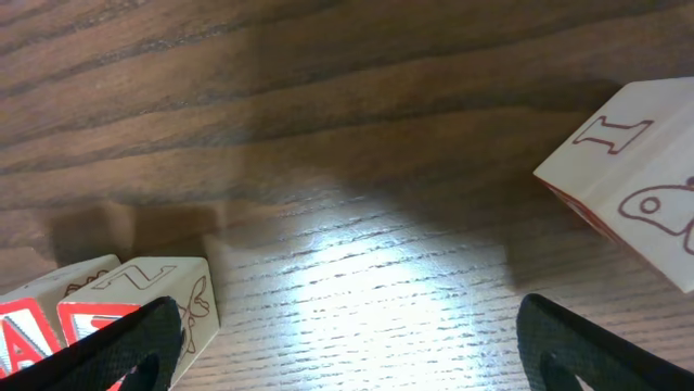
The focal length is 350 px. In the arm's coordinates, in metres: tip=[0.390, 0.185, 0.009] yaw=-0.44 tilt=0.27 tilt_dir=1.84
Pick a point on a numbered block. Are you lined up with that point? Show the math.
Numbered block: pixel (33, 340)
Spot straight below the gripper: (354, 289)
Error right in the image ≈ -0.091 m
Error up in the image ≈ -0.011 m
Image right, in the arm's axes = (cos(yaw), sin(yaw)) = (cos(-0.44), sin(-0.44)) = (0.905, -0.426)
Image up, in the arm's axes = (-sin(yaw), cos(yaw)) = (0.426, 0.905)
Move = error right × image right + error up × image up = -0.091 × (0.905, -0.426) + (-0.011) × (0.426, 0.905) = (-0.087, 0.029) m
New position = tip + move = (0.390, 0.185) + (-0.087, 0.029) = (0.303, 0.214) m
Distance to move = √((-0.087)² + 0.029²) = 0.092 m
Lined up (within 0.02 m)? 0.092 ≥ 0.02, so no
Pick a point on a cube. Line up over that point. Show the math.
Cube: pixel (618, 172)
Spot straight below the gripper: (354, 289)
Error right in the image ≈ 0.054 m
Error up in the image ≈ 0.044 m
Image right, in the arm's axes = (cos(yaw), sin(yaw)) = (cos(-0.44), sin(-0.44)) = (0.905, -0.426)
Image up, in the arm's axes = (-sin(yaw), cos(yaw)) = (0.426, 0.905)
Move = error right × image right + error up × image up = 0.054 × (0.905, -0.426) + 0.044 × (0.426, 0.905) = (0.068, 0.017) m
New position = tip + move = (0.390, 0.185) + (0.068, 0.017) = (0.458, 0.202) m
Distance to move = √(0.068² + 0.017²) = 0.070 m
Lined up before moving (within 0.02 m)? 0.070 ≥ 0.02, so no
